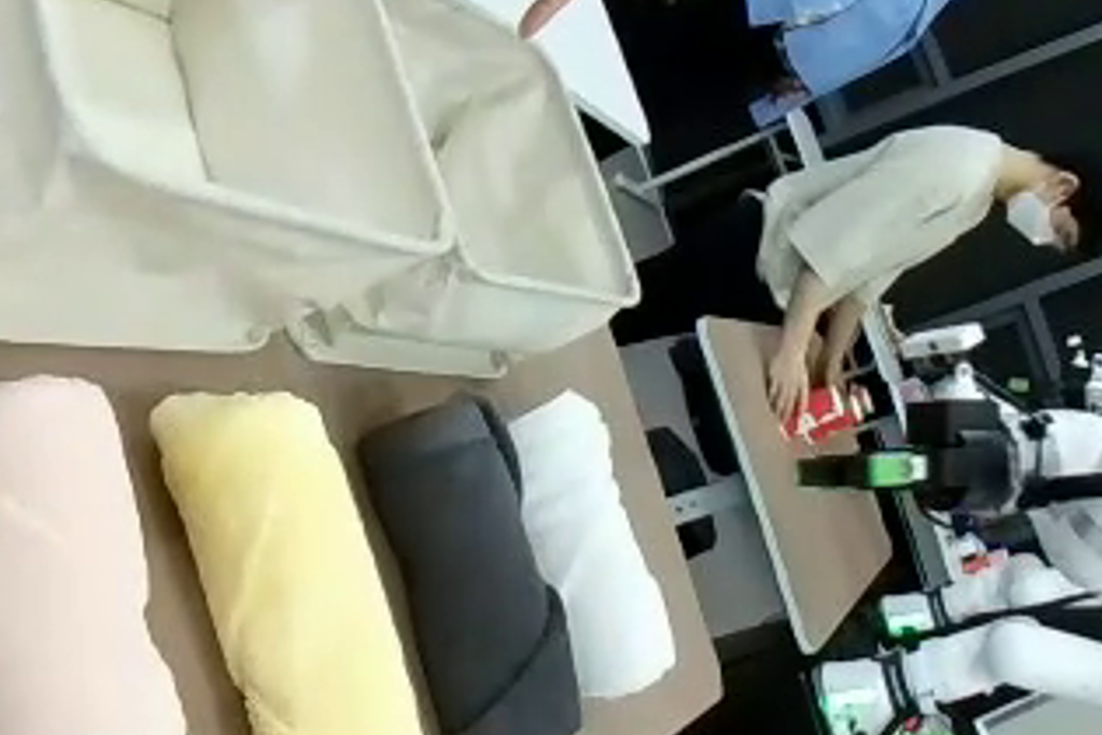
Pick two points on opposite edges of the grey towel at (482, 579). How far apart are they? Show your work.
True span ≈ 7.1 cm
Endpoints: (412, 601), (533, 565)
Span in pixels = √((533 − 412)² + (601 − 565)²) = 126 px
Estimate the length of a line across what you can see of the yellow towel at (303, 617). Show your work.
True span ≈ 7.8 cm
Endpoints: (221, 645), (384, 590)
Span in pixels = √((384 − 221)² + (645 − 590)²) = 172 px
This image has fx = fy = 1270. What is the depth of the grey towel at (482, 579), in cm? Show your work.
Depth = focal length × true span / span in pixels = 1270 × 7.1 / 126 = 71.6 cm
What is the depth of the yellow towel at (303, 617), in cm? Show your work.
Depth = focal length × true span / span in pixels = 1270 × 7.8 / 172 = 57.6 cm
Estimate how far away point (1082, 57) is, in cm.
394.3
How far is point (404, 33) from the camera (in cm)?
80.9
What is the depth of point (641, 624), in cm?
86.2
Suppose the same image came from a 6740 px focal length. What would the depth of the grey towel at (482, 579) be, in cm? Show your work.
Depth = focal length × true span / span in pixels = 6740 × 7.1 / 126 = 379.8 cm
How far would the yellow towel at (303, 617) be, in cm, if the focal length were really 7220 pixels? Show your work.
Depth = focal length × true span / span in pixels = 7220 × 7.8 / 172 = 327.4 cm
